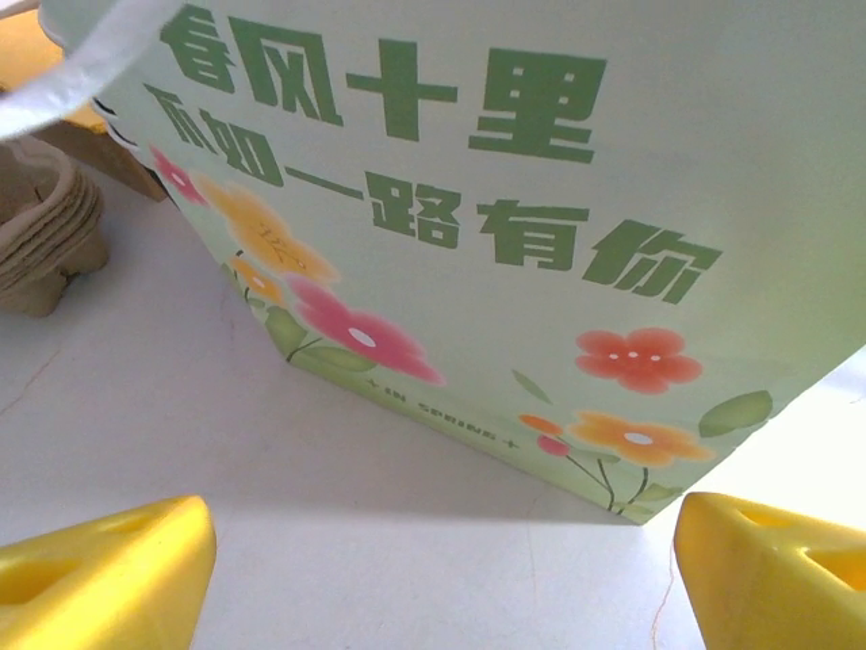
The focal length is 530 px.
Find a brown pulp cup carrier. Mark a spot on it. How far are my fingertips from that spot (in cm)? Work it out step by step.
Where the fingertips would meet: at (442, 522), depth ≈ 9.4 cm
Brown pulp cup carrier: at (52, 243), depth ≈ 30.0 cm
Ahead = object depth − fingertip depth = 30.0 − 9.4 = 20.6 cm
Right of the fingertips ≈ -21.9 cm
Down from the fingertips ≈ -8.1 cm
Total distance = √(ahead² + right² + down²) = √(20.6² + (-21.9)² + (-8.1)²) = 31.1 cm
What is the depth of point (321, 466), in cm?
27.4
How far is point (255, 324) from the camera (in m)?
0.324
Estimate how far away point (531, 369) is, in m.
0.162
